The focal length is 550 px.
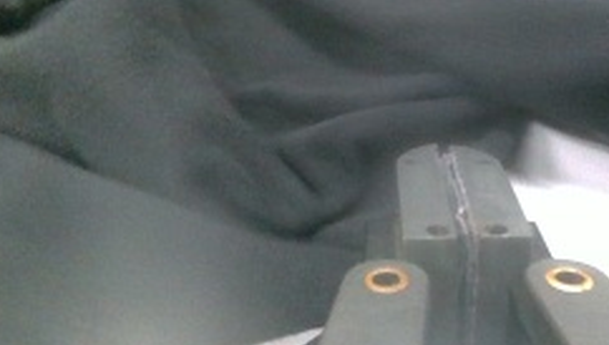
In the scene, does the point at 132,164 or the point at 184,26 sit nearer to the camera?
the point at 132,164

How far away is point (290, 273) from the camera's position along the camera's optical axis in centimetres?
12.4

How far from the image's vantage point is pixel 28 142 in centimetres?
16.4

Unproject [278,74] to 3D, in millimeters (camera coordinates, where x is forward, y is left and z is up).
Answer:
(170, 7, 30)

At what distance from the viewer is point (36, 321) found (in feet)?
0.42

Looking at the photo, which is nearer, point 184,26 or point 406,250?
point 406,250

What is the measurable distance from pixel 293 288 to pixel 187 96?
73 mm

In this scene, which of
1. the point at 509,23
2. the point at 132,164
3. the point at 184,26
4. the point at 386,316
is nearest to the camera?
the point at 386,316

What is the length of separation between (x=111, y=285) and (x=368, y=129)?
70 mm

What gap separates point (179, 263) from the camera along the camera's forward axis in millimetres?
127

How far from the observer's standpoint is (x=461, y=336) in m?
0.08

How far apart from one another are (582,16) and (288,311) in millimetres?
91

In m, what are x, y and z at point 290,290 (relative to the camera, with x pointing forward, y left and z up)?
(0.123, 0.003, -0.026)

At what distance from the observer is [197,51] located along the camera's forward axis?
0.586 feet

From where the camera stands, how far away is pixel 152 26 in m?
0.18

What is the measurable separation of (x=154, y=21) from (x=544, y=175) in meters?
0.13

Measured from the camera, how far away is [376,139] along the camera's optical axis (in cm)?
14.2

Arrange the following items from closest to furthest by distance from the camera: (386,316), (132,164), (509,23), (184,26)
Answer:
(386,316)
(509,23)
(132,164)
(184,26)

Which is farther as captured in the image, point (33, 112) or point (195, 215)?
point (33, 112)

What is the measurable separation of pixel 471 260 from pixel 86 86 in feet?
0.41

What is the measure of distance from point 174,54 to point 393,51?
6.9cm

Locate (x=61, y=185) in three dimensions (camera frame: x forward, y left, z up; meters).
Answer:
(0.142, 0.057, -0.003)

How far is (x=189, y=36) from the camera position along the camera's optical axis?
0.593ft
